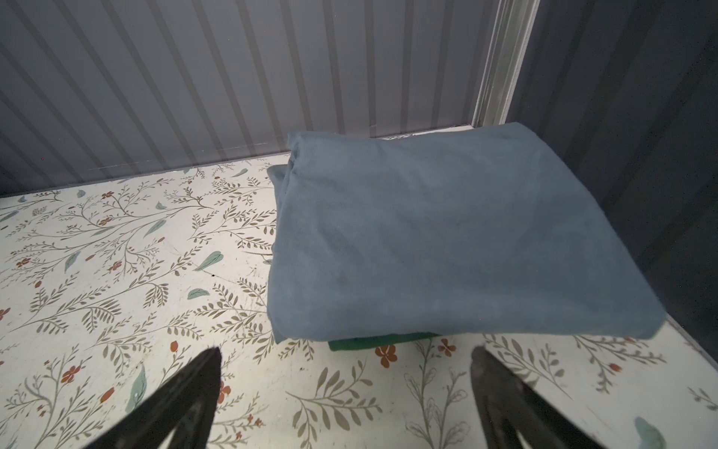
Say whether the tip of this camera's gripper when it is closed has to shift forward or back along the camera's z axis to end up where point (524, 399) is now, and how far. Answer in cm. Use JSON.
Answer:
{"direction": "back", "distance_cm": 2.7}

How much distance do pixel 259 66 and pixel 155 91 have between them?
0.170 metres

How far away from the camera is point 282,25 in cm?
35.2

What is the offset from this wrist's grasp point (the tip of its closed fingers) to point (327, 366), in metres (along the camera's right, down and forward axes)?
(-0.014, 0.055, 0.098)

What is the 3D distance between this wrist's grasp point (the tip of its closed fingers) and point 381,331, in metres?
0.081

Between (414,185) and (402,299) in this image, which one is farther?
(414,185)

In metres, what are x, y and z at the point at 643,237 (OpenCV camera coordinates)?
(0.287, 0.016, 0.243)

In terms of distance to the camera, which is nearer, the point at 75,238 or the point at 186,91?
the point at 75,238

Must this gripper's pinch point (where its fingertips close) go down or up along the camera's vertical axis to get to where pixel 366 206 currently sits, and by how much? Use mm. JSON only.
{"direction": "up", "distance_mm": 60}

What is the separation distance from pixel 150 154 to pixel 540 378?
1.993 ft

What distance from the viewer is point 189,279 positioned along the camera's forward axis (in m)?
0.267

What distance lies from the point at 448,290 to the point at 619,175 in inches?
9.75

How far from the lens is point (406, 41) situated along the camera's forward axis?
37.5 centimetres

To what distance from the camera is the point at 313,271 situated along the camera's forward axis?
18.8cm

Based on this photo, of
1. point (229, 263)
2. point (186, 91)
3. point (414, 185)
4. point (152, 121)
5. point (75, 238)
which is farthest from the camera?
point (152, 121)

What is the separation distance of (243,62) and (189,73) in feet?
0.277

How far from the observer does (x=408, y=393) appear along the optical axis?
17.4cm

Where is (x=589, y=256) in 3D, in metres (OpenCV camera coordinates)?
(0.162, 0.024, 0.167)

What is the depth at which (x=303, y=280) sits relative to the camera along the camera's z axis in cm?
18.6

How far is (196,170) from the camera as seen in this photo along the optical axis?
423 millimetres

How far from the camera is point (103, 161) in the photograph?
46.2 cm

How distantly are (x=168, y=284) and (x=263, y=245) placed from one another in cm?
10.1

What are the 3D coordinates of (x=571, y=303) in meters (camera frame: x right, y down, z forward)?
(0.136, 0.047, 0.151)

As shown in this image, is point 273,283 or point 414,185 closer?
point 273,283

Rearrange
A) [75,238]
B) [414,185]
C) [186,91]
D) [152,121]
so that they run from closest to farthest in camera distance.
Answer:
[414,185] < [75,238] < [186,91] < [152,121]

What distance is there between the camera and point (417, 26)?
1.194 ft

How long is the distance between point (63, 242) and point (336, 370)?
0.404 metres
